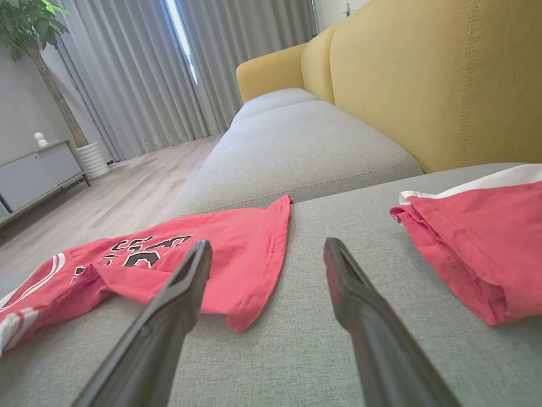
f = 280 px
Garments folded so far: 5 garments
Operator: If I'm looking through this camera, how far away is the yellow backrest at [467, 74]? (in mm)
Robot: about 469 millimetres
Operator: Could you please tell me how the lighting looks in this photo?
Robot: The room is brightly and fairly evenly lit.
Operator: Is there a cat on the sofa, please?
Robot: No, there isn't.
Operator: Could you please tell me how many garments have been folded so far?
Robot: 5 garments
Operator: Measure how much further back the surface at [512, 82] is relative to the surface at [34, 348]. (in mm)
Robot: about 200 millimetres
Operator: Checking: how far is the surface at [213, 59] from my camera right now? (in mm)
Robot: about 3336 millimetres
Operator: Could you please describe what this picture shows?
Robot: A gripper is held over a grey sofa with a yellow back, with red and white clothing lying on the seat and curtains and a potted plant in the background.
